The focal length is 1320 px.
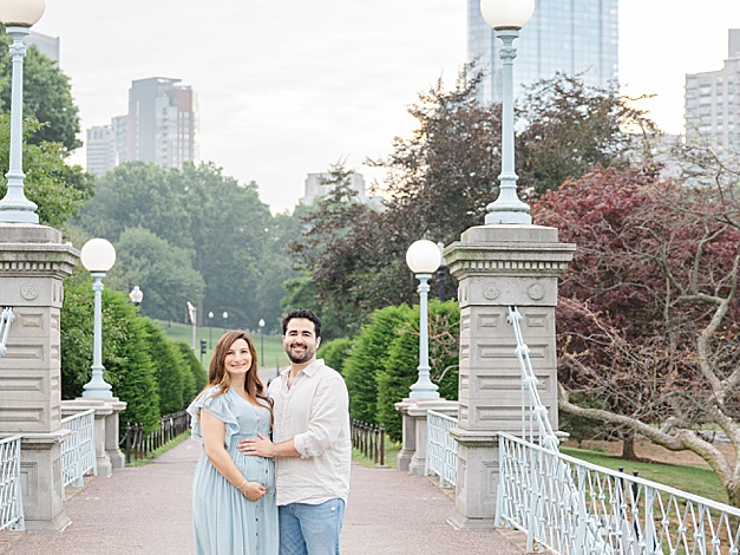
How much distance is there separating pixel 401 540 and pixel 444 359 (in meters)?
13.1

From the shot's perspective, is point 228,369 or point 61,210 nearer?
point 228,369

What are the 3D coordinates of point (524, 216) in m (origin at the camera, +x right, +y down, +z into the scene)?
(1.33, -0.53, 11.59)

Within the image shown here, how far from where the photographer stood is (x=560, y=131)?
29187 mm

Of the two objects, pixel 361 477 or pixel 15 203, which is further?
pixel 361 477

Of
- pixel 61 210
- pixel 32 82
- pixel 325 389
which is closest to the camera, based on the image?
pixel 325 389

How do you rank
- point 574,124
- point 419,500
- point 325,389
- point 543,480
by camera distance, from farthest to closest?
1. point 574,124
2. point 419,500
3. point 543,480
4. point 325,389

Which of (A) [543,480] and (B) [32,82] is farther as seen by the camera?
(B) [32,82]

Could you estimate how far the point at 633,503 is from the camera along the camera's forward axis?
7.72 meters

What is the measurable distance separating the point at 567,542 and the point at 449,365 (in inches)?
548

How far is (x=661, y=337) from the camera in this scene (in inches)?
794

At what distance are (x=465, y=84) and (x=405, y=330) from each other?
1232 cm

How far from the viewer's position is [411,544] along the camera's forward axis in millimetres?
10287

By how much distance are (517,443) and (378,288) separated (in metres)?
19.5

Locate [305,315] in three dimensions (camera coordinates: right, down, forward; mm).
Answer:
(-299, 177, 6050)

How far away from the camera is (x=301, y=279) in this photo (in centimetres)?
5534

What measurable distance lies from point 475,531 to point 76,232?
156 feet

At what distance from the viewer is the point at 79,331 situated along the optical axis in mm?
22500

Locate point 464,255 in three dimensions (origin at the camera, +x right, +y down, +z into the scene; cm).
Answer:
(79, -18, 1119)

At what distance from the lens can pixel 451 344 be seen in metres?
21.7

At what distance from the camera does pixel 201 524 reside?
232 inches

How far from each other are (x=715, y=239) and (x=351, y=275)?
1010 cm

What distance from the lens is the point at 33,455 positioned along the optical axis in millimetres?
10875
